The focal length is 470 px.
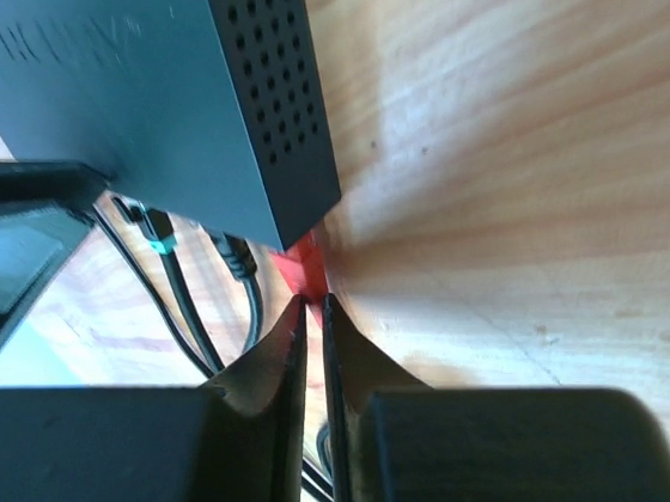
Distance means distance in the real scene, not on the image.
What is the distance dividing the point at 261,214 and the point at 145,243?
0.486 feet

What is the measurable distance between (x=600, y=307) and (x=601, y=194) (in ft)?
0.09

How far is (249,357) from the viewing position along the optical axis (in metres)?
0.09

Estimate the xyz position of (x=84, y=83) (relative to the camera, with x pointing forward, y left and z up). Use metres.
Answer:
(0.118, 0.066, 0.044)

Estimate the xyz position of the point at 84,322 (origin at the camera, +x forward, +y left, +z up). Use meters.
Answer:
(0.465, 0.256, -0.073)

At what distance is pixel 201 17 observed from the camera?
8.0 centimetres

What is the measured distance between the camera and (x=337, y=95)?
0.11 metres

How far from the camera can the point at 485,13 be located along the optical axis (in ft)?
0.25

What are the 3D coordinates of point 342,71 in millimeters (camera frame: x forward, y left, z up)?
(101, -2, 40)

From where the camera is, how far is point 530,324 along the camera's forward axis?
0.374 feet

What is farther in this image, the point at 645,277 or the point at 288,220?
the point at 288,220

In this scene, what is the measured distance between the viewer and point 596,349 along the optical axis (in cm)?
10.7

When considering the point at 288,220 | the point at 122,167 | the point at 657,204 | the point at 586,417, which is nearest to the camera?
the point at 586,417

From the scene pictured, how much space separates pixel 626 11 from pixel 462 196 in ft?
0.15

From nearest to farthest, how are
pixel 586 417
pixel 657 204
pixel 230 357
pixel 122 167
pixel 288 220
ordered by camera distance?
pixel 586 417 → pixel 657 204 → pixel 288 220 → pixel 122 167 → pixel 230 357

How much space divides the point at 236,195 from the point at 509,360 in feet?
0.27

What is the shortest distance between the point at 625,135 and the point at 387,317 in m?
0.09

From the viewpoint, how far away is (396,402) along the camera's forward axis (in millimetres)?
35

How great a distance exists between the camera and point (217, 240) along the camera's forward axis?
15.3 centimetres

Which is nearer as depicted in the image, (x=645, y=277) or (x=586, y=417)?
(x=586, y=417)

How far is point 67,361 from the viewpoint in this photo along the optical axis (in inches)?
30.64

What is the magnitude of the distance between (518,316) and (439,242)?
0.03 metres

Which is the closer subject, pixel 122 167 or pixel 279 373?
pixel 279 373
